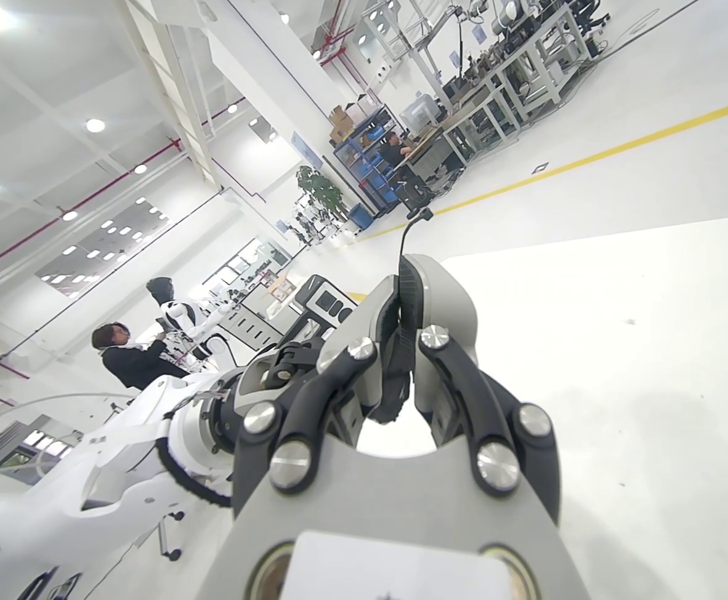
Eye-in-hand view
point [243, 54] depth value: 370 cm
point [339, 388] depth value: 8 cm
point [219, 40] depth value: 360 cm
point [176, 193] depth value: 642 cm
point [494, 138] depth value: 345 cm
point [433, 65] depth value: 346 cm
